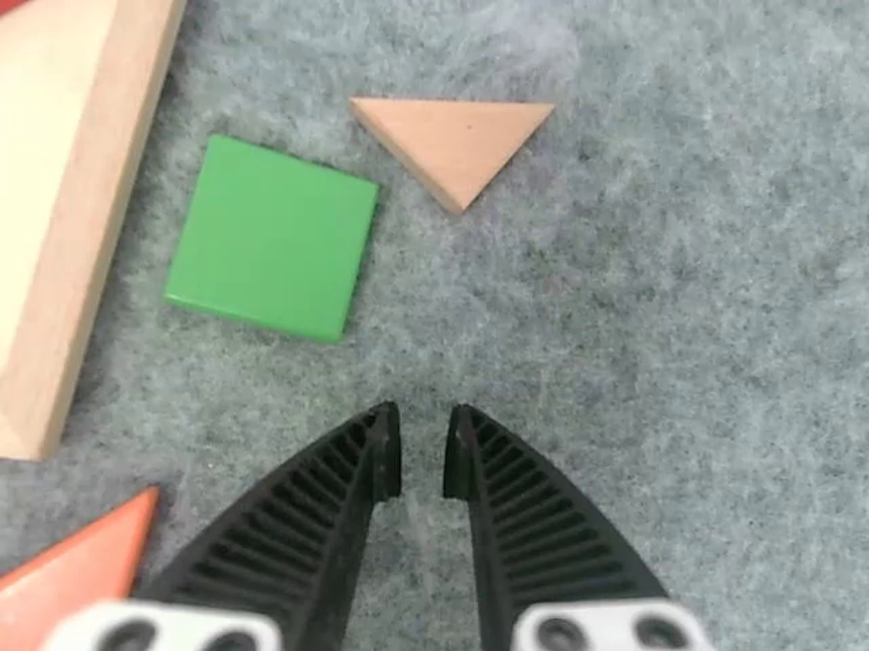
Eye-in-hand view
> Which way, right or left, should the robot turn its wrist to bring the green square to the middle of the picture? Answer in JSON.
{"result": "left"}
> To crop away whatever lies beyond the green square, on the side opposite the tan triangle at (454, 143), which edge of the image would you trim, right or left? Answer in JSON.
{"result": "left"}
